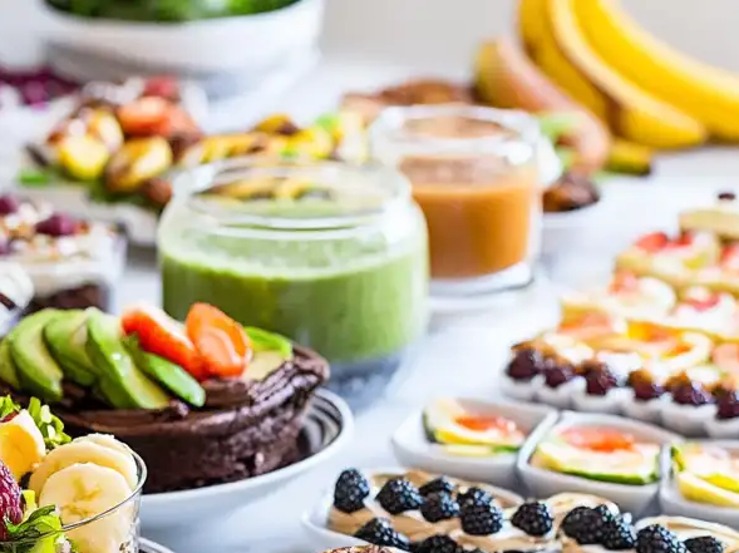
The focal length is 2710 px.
Kindly provide the distance between the chocolate avocado dessert at (166, 386) and the green smoothie glass at (303, 257). Measure in cm. Round it. Say it as you would aloud.
Thirteen centimetres.
For the log: distance between the surface at (52, 335) and the surface at (213, 453)? Measure in cm. Round it. Say it as you would aloud.
Seven centimetres.
Find the depth of the chocolate avocado dessert. Measure in cm. Round it. Say it as you would aloud.
Ninety-one centimetres.
farther from camera: the surface at (52, 335) or the surface at (511, 163)?
The surface at (511, 163).
What distance is the green smoothie glass at (303, 257) from the camera at? Measure in cm. Round it. Say it as you would aloud.
One hundred two centimetres.
Is it more than 50 centimetres from the camera to the surface at (213, 453)? True or false?
True.
